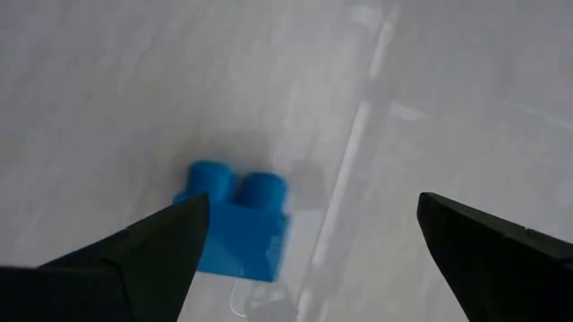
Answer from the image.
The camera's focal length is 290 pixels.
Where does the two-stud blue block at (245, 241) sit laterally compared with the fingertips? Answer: It's 1.3 inches left.
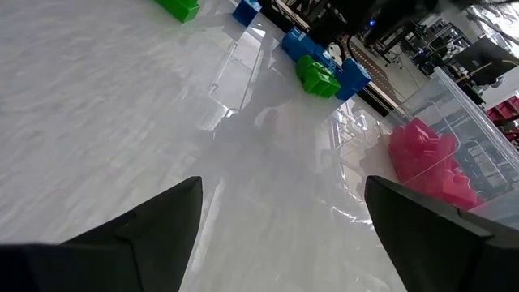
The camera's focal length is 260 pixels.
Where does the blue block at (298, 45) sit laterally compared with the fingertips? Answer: It's 2.4 inches right.
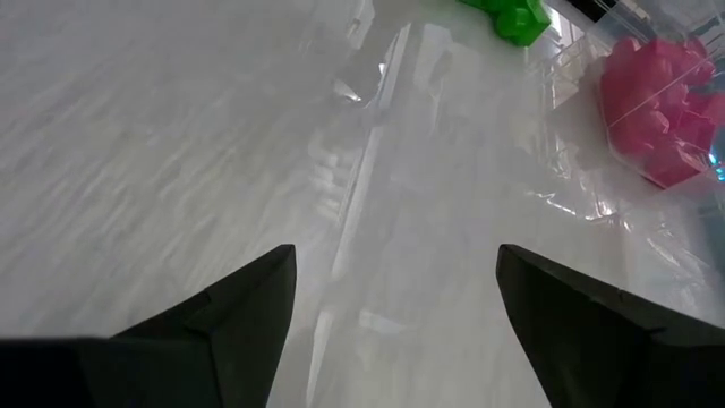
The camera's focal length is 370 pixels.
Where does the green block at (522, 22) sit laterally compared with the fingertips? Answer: It's 5.7 inches right.
